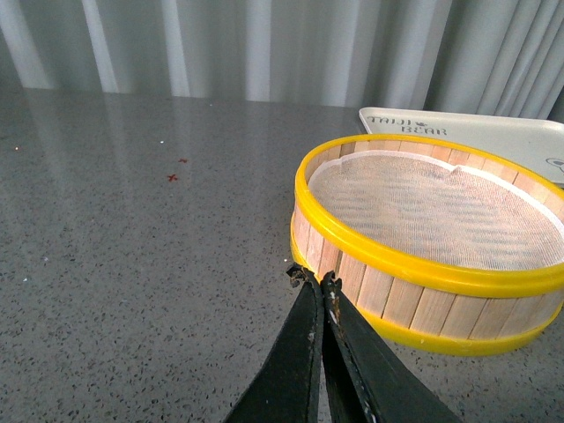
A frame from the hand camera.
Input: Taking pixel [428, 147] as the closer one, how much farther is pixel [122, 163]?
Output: From the camera, pixel [122, 163] is more distant than pixel [428, 147] by 6.8 cm.
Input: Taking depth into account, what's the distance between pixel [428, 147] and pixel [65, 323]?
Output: The straight-line distance between pixel [428, 147] and pixel [65, 323] is 35.6 cm.
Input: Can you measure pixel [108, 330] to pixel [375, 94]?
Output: The distance of pixel [108, 330] from pixel [375, 94] is about 65.3 cm.
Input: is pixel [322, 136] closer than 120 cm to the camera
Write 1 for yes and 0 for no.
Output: 1
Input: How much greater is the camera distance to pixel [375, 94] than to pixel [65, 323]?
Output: Measured from the camera, pixel [375, 94] sits behind pixel [65, 323] by 48.1 cm.
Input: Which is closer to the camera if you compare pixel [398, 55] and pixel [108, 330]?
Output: The nearer to the camera, of pixel [398, 55] and pixel [108, 330], is pixel [108, 330].
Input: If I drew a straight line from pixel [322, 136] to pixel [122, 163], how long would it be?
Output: The distance separating pixel [322, 136] and pixel [122, 163] is roughly 29.6 cm.
